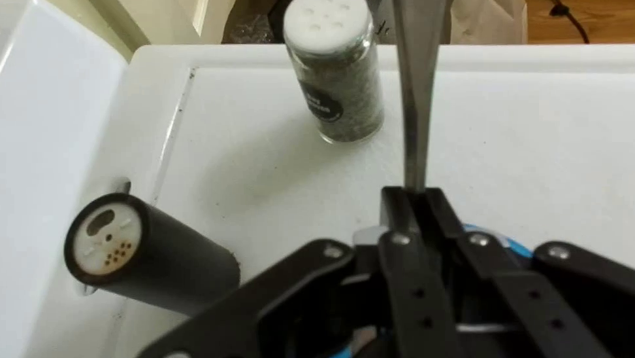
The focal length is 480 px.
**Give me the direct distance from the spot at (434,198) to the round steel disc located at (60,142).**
I can't see the round steel disc here.

**Which one's nearer, the white-capped jar located at (352,99) or the spot at (314,146)?**
I'd say the white-capped jar located at (352,99).

**Which has more distance from the camera: the spot at (254,48) or the spot at (526,188)?**
The spot at (254,48), it's more distant.

